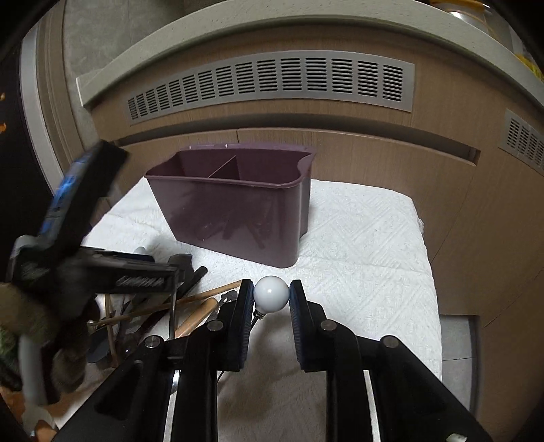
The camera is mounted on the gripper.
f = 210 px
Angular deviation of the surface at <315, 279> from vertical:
90 degrees
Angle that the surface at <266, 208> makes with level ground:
89 degrees
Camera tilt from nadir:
49 degrees
